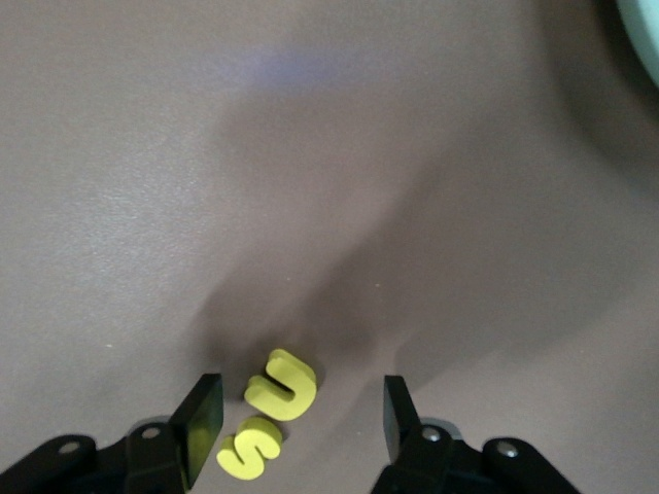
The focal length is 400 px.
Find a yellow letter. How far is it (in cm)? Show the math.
Location: (284, 406)
Endpoints: (265, 413), (301, 362)
Size in the image = √((301 − 265)² + (413 − 362)²) = 62 px
True size ≈ 2.5 cm
Depth = focal length × true size ÷ size in the image = 400 × 2.5 ÷ 62 = 16.1 cm
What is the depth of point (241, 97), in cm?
13.5
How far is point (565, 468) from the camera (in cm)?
18.0
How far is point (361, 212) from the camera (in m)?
0.146
